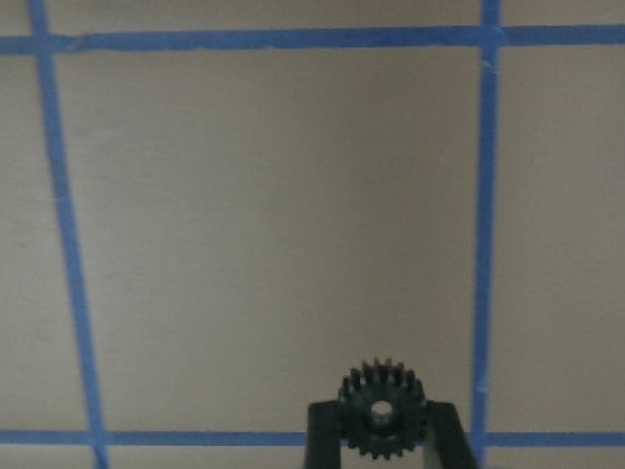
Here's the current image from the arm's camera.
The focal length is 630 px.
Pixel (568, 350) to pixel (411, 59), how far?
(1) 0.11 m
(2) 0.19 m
2

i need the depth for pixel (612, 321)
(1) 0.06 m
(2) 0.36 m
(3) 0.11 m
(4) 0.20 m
2

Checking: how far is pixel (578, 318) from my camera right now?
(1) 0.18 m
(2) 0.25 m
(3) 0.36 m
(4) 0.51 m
3

